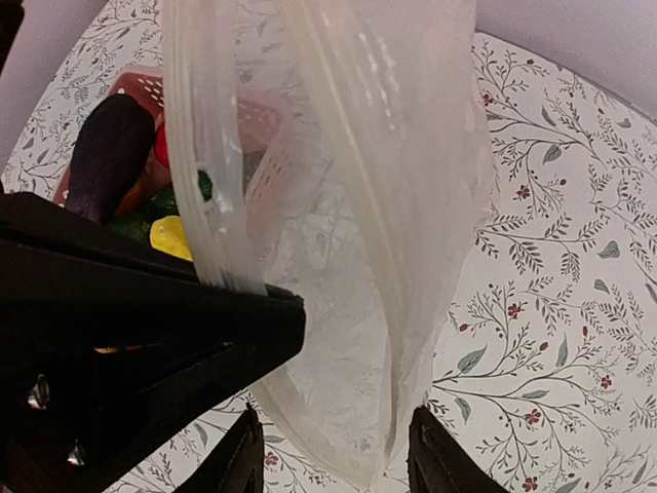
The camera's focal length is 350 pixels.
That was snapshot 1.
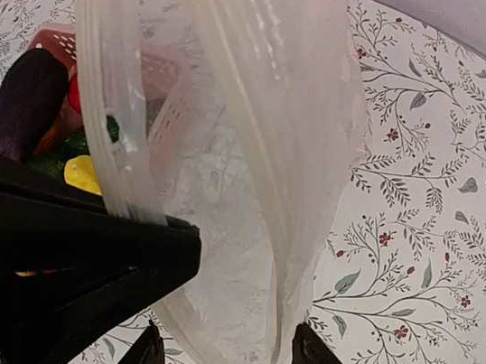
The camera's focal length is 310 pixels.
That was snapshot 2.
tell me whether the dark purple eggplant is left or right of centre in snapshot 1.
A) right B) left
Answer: B
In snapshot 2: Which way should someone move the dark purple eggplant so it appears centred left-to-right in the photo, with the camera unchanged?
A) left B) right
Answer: B
